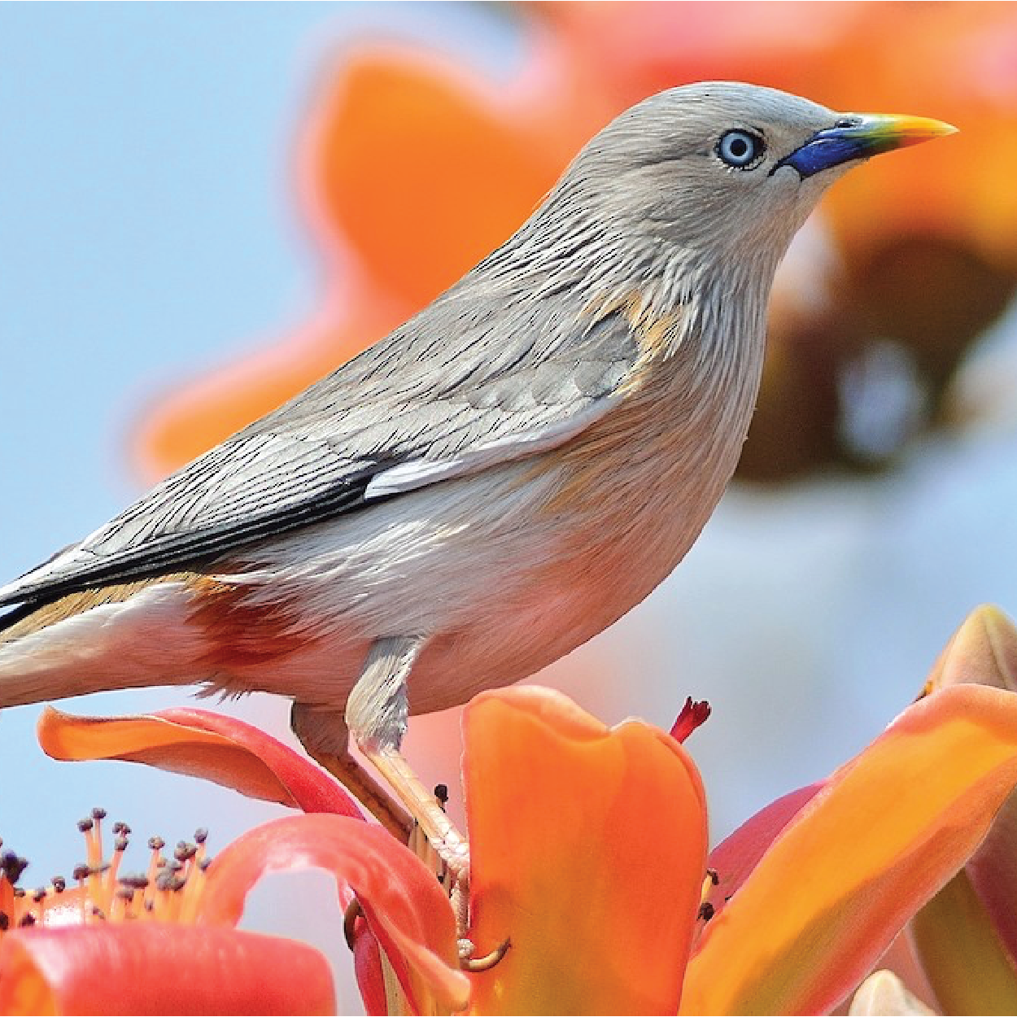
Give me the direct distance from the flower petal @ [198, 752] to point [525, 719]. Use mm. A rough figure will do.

approx 74 mm

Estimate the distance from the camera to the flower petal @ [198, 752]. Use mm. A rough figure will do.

362 mm, roughly.

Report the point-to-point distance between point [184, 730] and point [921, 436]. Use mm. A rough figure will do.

Best guess: 124 mm.

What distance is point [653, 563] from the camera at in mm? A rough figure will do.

That's 401 mm.

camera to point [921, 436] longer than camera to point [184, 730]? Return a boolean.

true

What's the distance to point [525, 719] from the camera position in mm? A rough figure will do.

It's 303 mm away.

